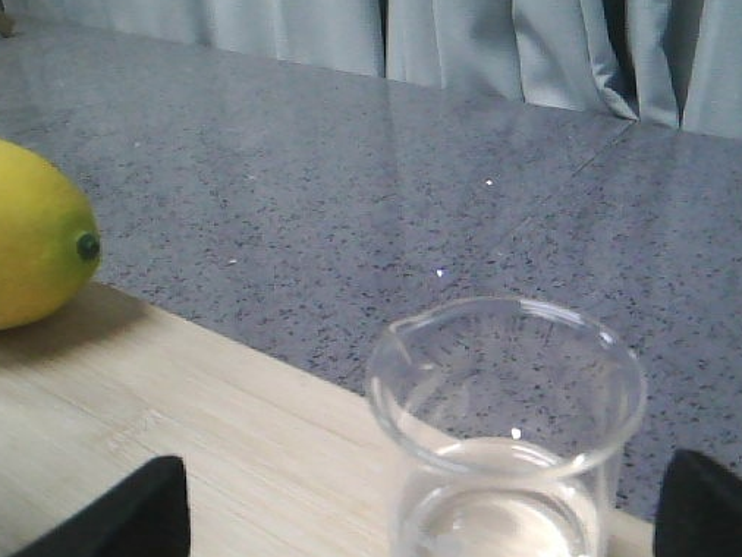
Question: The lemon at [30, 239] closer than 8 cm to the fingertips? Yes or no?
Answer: No

